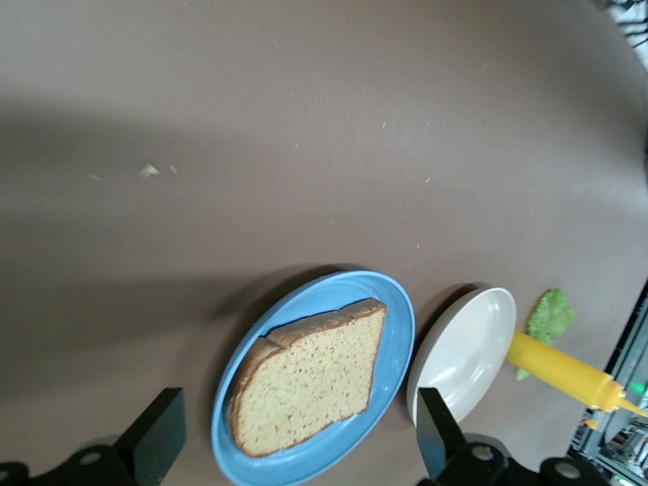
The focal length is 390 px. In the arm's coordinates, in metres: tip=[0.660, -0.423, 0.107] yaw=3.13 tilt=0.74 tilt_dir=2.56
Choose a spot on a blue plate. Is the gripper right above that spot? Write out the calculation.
Blue plate: at (395, 329)
Going straight down, the gripper lands at: (199, 284)
Offset right in the image ≈ 0.170 m
Offset up in the image ≈ -0.110 m
Image right, in the arm's axes = (cos(yaw), sin(yaw)) = (cos(3.13), sin(3.13)) = (-1.000, 0.012)
Image up, in the arm's axes = (-sin(yaw), cos(yaw)) = (-0.012, -1.000)
Move = offset right · image right + offset up · image up = 0.170 · (-1.000, 0.012) + (-0.110) · (-0.012, -1.000) = (-0.169, 0.112) m
Target = tip + move = (0.660, -0.423) + (-0.169, 0.112) = (0.491, -0.311) m
Length of the move = √((-0.169)² + 0.112²) = 0.203 m
Lined up (within 0.02 m)? 0.203 ≥ 0.02, so no
